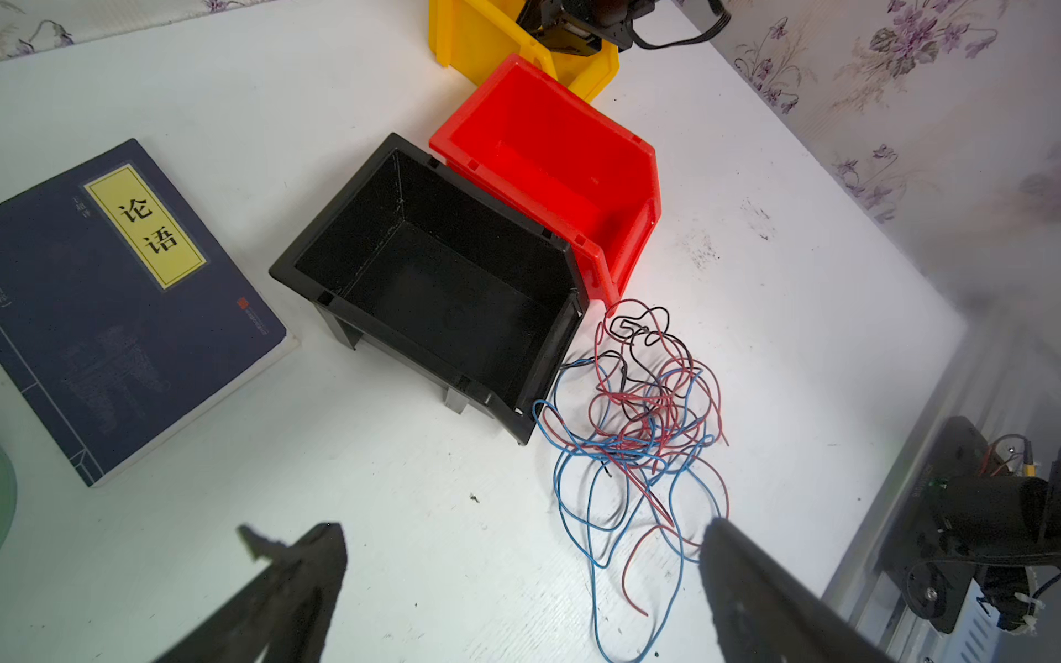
**Question:** Is the dark blue book lost if only the left half of the frame is kept?
1: yes
2: no
**Answer:** 2: no

**Question:** To back away from the dark blue book, should the gripper move toward the left or right side of the image?
1: right
2: left
**Answer:** 1: right

